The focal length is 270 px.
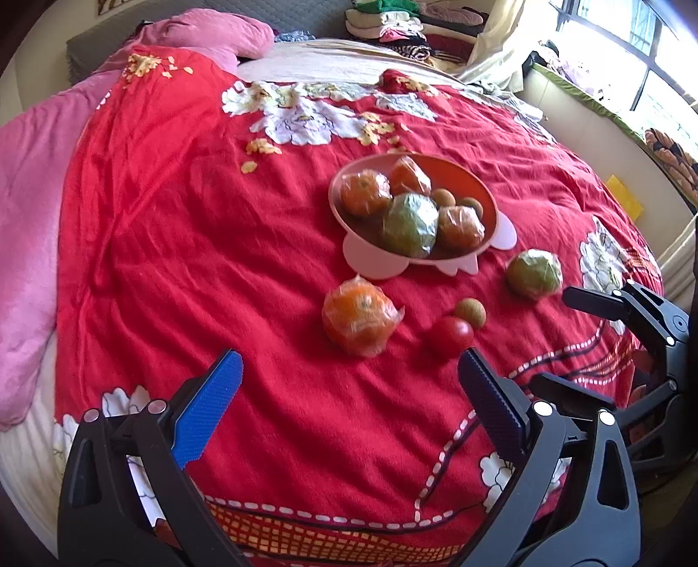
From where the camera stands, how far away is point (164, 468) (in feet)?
0.13

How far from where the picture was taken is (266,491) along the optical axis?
0.328 ft

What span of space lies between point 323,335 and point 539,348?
6.56 inches

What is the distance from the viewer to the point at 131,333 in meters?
0.14

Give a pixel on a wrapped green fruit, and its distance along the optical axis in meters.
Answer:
[534, 272], 0.174 meters

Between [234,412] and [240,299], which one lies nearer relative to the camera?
[234,412]

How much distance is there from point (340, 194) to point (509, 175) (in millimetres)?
230

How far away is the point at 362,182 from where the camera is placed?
0.20 metres

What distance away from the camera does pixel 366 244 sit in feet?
0.62

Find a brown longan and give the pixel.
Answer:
(470,312)

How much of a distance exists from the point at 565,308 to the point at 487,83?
1816 millimetres

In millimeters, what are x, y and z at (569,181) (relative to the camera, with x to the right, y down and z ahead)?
(354, -157, 301)

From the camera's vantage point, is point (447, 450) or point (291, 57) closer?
point (447, 450)

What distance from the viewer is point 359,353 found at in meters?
0.15

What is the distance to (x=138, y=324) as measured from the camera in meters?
0.14

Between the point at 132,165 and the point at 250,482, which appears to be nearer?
the point at 250,482

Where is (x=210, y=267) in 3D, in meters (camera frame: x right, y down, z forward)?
(-0.101, -0.009, 0.178)

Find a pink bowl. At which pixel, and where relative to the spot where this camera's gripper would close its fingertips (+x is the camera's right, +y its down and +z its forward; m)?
(458, 174), offset (0.114, -0.143, 0.116)

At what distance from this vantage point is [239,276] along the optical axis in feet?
0.57

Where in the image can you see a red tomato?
[449,336]

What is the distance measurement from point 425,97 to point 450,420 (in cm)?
48.9
